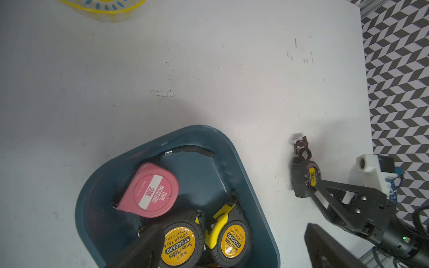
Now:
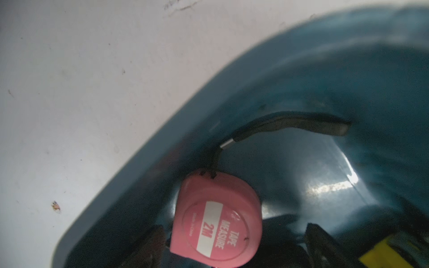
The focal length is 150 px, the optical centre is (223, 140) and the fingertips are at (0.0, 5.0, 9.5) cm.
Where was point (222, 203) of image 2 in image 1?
[162, 176]
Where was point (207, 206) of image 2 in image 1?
[154, 177]
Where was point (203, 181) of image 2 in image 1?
[153, 165]
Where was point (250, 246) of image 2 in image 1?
[170, 201]
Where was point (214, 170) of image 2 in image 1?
[159, 163]
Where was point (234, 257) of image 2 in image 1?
[160, 208]
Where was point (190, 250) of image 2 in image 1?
[134, 205]
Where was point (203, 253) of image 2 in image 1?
[142, 206]
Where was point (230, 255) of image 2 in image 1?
[158, 207]
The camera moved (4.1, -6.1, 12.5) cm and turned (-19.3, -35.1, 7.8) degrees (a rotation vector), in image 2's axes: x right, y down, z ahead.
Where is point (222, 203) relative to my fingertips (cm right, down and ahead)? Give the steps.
In image 1: (162, 176)
Lens distortion: small
Corrected for the turn = (162, 176) rotated by (19.3, 35.1, -7.8) degrees = (260, 124)
Disparity in y = 124 - 203 = -79 px
Pixels from centre = 124 - 140 = -16 px
Depth = (focal length * move down - pixels from centre * move ahead) / disparity = (150 * (-6.1) - (-16) * 12.5) / (-79) = (-915 - (-200)) / (-79) = -715 / (-79) = 9.1 cm
Right of the camera: about 0.0 cm
Down from the camera: about 3.5 cm
Offset = (right, down, depth) - fingertips = (0.0, 3.5, 9.1) - (0.0, 5.0, 9.5) = (0.0, -1.5, -0.4) cm
Between the fingers? maybe
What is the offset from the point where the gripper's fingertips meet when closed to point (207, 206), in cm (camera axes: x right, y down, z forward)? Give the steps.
In image 1: (154, 177)
Lens distortion: small
Corrected for the turn = (154, 177) rotated by (19.3, 35.1, -7.8) degrees = (253, 126)
Disparity in y = 126 - 206 = -80 px
Pixels from centre = 126 - 140 = -14 px
Depth = (focal length * move down - pixels from centre * move ahead) / disparity = (150 * (-6.1) - (-14) * 12.5) / (-80) = (-915 - (-175)) / (-80) = -740 / (-80) = 9.2 cm
Right of the camera: about -1.0 cm
Down from the camera: about 3.8 cm
Offset = (right, down, depth) - fingertips = (-1.0, 3.8, 9.2) - (0.0, 5.0, 9.5) = (-1.0, -1.2, -0.3) cm
Between the fingers? maybe
